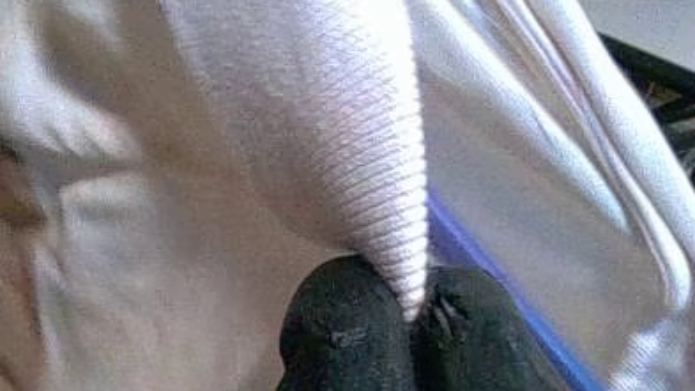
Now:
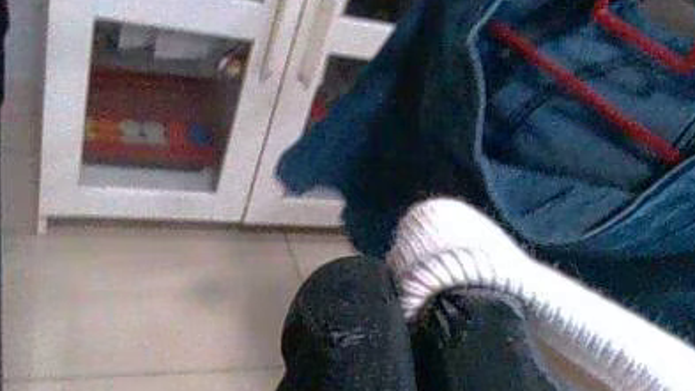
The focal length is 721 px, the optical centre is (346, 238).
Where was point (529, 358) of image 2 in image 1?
on the gripper
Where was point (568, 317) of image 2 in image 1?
moved
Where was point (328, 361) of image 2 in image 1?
on the gripper
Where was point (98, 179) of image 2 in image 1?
out of view
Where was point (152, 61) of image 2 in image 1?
out of view
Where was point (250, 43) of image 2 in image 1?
out of view
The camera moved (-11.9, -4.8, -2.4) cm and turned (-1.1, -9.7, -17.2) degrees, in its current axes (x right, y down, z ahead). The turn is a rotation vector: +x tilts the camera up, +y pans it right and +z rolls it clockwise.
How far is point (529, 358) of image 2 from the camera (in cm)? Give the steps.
In image 1: it moves with the camera, so can't triangulate
Estimated depth ~ 7.3 cm
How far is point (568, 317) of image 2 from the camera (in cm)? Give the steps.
In image 1: it moved, so can't triangulate
Estimated depth ~ 8.9 cm
